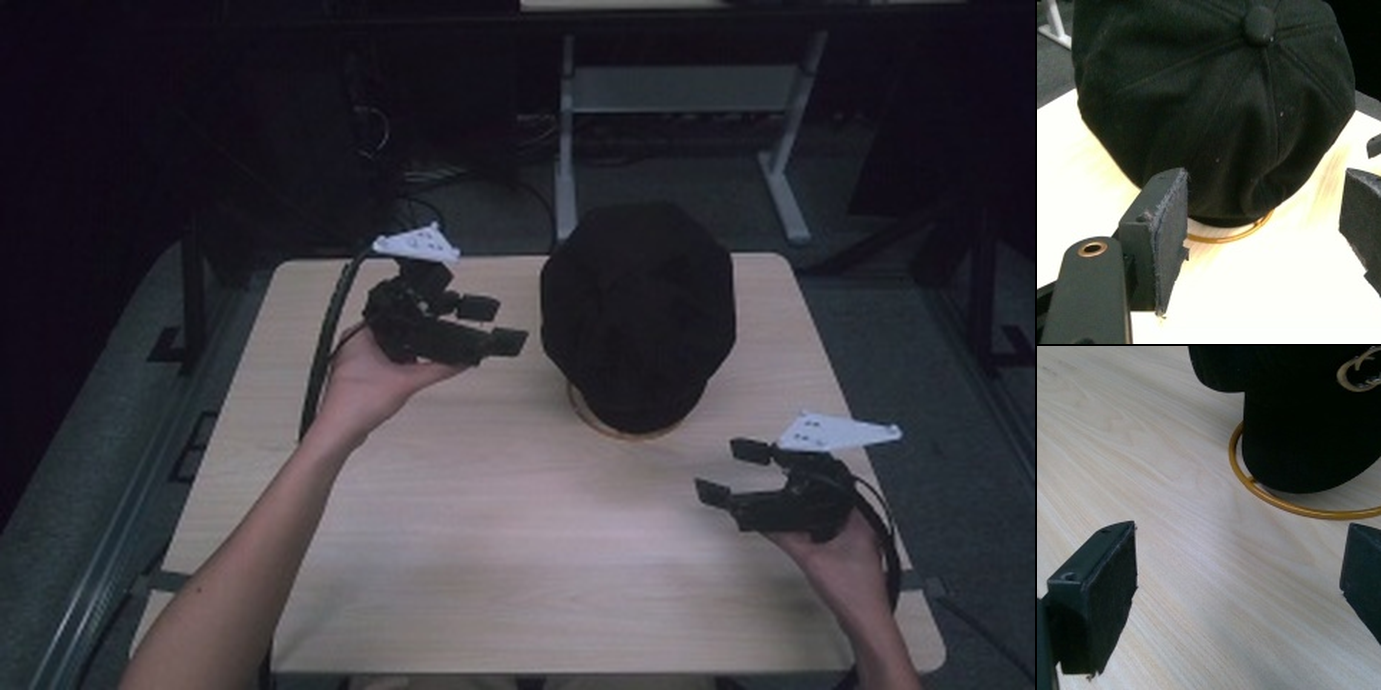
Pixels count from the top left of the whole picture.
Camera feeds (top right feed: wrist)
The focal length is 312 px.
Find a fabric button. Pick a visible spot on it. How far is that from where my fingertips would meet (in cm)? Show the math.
Where the fingertips would meet: pixel (1264, 192), depth ≈ 11.4 cm
Fabric button: pixel (1260, 23), depth ≈ 16.3 cm
Forward = object depth - fingertip depth = 16.3 - 11.4 = 4.9 cm
Right of the fingertips ≈ 0.2 cm
Down from the fingertips ≈ -8.5 cm
Distance = √(forward² + right² + down²) = √(4.9² + 0.2² + (-8.5)²) = 9.8 cm
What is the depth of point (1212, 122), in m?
0.18
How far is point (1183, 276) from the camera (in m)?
0.31
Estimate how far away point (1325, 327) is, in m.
0.30
